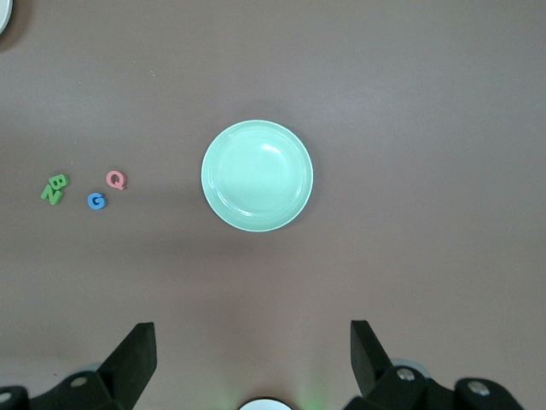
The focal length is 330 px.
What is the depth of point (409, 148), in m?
0.588
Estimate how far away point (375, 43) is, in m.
0.557
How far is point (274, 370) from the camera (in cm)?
68.4
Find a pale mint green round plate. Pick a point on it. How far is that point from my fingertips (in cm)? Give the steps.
Where the fingertips would meet: at (253, 326), depth ~ 16.4 cm
Pale mint green round plate: at (257, 171), depth ~ 60.4 cm
Ahead = object depth - fingertip depth = 60.4 - 16.4 = 44.0 cm
Right of the fingertips ~ -2.2 cm
Down from the fingertips ~ -12.4 cm
Distance = sqrt(ahead**2 + right**2 + down**2) = sqrt(44.0**2 + (-2.2)**2 + (-12.4)**2) = 45.8 cm
